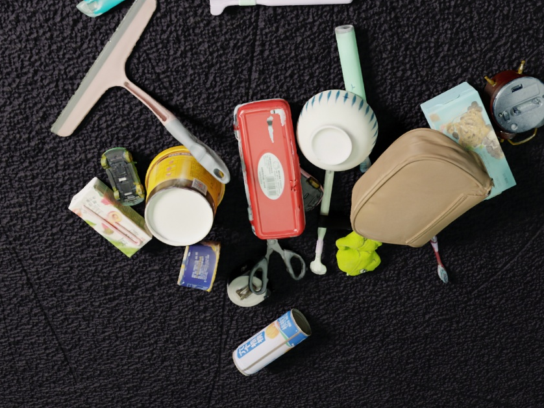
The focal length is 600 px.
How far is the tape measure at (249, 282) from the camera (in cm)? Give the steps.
Endpoints: (226, 292), (267, 263)
True size ~ 8.2 cm
Size in the image = sqrt((267 - 226)**2 + (292 - 263)**2) = 50 px
Distance from the camera = focal length * true size / size in the image = 600 * 8.2 / 50 = 98.4 cm
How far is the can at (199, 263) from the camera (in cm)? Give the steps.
Endpoints: (204, 240), (194, 288)
True size ~ 7.3 cm
Size in the image = sqrt((204 - 194)**2 + (288 - 240)**2) = 49 px
Distance from the camera = focal length * true size / size in the image = 600 * 7.3 / 49 = 89.4 cm
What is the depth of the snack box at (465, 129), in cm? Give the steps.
Endpoints: (445, 91), (496, 195)
True size ~ 17.1 cm
Size in the image = sqrt((496 - 445)**2 + (195 - 91)**2) = 116 px
Distance from the camera = focal length * true size / size in the image = 600 * 17.1 / 116 = 88.4 cm
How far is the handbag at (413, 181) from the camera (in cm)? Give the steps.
Endpoints: (355, 232), (466, 149)
True size ~ 19.9 cm
Size in the image = sqrt((466 - 355)**2 + (232 - 149)**2) = 139 px
Distance from the camera = focal length * true size / size in the image = 600 * 19.9 / 139 = 85.9 cm
